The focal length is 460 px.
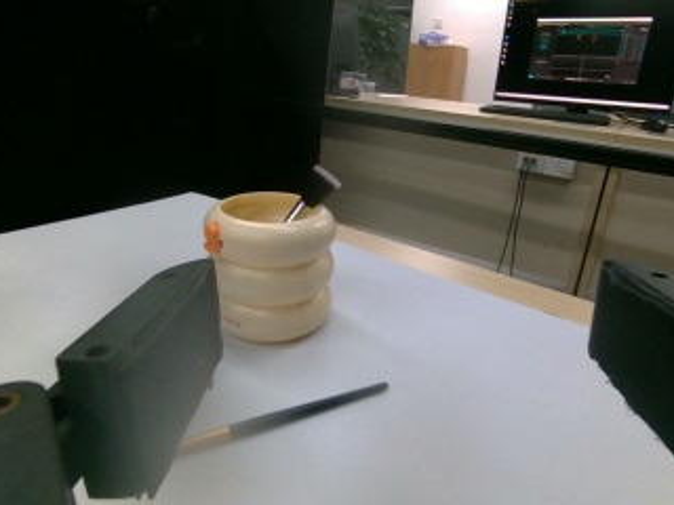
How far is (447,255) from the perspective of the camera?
5.539 feet

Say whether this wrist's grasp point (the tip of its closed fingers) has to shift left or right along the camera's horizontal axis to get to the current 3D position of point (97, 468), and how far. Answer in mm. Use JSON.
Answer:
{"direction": "left", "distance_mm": 49}

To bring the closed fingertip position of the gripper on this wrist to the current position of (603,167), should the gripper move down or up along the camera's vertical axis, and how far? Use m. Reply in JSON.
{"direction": "up", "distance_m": 0.258}

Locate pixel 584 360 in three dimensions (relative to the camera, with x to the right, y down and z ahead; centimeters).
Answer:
(19.8, 8.7, 35.3)

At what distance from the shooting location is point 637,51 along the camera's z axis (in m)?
1.436

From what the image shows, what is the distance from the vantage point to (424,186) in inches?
64.79

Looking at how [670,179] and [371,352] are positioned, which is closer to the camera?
[371,352]

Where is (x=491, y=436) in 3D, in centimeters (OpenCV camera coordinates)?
(9.6, 11.4, 27.7)

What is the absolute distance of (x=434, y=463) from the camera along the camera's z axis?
0.258 metres

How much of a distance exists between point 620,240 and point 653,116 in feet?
1.564

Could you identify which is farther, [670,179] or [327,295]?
[670,179]

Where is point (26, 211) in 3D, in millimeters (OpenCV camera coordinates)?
(-823, -109, 1264)

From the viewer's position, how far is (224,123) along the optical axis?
1.621m

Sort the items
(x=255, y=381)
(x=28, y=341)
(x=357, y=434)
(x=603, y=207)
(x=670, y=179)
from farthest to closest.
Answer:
(x=603, y=207), (x=670, y=179), (x=28, y=341), (x=255, y=381), (x=357, y=434)

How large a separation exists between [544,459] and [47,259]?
19.23 inches

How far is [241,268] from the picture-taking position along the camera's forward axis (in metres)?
0.337

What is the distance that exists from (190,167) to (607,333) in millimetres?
1664

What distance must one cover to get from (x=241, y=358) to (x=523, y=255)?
135.2 centimetres

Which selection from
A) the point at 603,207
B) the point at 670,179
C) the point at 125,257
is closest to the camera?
the point at 125,257

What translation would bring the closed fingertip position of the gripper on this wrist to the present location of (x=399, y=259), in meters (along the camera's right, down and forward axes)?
(0.063, 0.003, 0.462)

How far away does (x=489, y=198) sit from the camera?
1508 millimetres

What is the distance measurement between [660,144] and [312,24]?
966 mm

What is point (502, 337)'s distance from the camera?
1.243ft

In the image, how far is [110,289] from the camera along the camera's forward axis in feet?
1.427

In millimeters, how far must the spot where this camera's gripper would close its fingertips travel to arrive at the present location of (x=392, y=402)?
216

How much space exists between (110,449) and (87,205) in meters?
1.510

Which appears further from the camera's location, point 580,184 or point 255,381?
point 580,184
